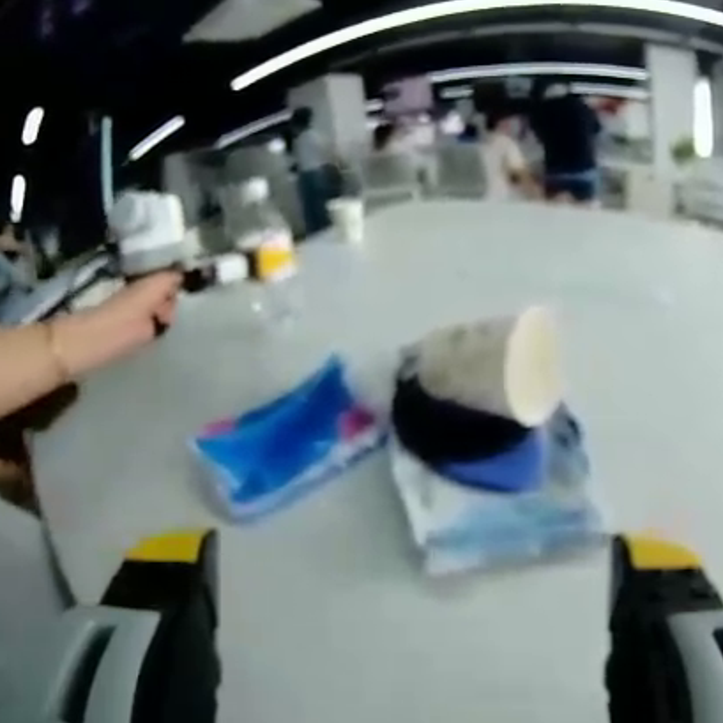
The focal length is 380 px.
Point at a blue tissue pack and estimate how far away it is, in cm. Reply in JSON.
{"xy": [274, 453], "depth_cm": 25.2}
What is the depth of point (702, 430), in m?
0.221
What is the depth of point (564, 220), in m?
0.733
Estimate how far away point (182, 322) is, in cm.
53.5
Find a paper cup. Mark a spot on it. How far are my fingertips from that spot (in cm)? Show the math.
Where the fingertips would meet: at (437, 525), depth ~ 12.8 cm
Paper cup: at (494, 365), depth ~ 19.7 cm
Forward = object depth - fingertip depth = 19.7 - 12.8 = 6.9 cm
Right of the fingertips ~ 3.6 cm
Down from the fingertips ~ -5.9 cm
Straight-line distance = sqrt(forward**2 + right**2 + down**2) = sqrt(6.9**2 + 3.6**2 + (-5.9)**2) = 9.8 cm
